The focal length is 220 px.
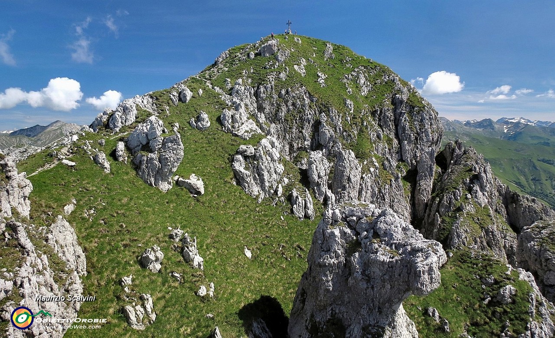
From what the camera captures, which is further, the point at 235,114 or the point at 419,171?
the point at 419,171

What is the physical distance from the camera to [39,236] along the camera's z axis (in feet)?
69.2

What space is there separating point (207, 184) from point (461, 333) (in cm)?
4208

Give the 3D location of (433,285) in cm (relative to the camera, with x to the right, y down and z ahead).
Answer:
(1335, 996, 1917)

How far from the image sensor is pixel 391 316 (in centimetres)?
2139

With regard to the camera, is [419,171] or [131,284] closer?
[131,284]

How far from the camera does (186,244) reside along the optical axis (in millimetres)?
29547

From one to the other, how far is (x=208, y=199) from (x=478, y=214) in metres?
64.0

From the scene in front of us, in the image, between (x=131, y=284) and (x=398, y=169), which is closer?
(x=131, y=284)

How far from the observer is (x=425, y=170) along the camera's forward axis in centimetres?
7150

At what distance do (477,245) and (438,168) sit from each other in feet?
104

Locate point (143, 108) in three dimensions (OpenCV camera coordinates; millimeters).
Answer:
(-28727, -12943, 48219)

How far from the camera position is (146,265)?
25.8 m

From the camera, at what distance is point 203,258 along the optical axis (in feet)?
101

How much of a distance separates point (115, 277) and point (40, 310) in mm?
6070

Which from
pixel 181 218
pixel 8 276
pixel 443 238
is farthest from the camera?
pixel 443 238

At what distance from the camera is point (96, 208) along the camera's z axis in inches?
1123

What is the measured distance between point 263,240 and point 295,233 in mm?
7222

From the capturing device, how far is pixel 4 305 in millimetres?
15648

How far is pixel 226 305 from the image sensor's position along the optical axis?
2678 centimetres

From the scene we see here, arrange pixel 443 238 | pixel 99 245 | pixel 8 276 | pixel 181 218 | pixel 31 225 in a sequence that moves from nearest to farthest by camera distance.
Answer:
pixel 8 276 → pixel 31 225 → pixel 99 245 → pixel 181 218 → pixel 443 238

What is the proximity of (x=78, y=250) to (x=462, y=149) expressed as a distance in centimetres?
9571

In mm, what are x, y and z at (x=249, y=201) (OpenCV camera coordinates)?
(-5538, 6426, 43781)
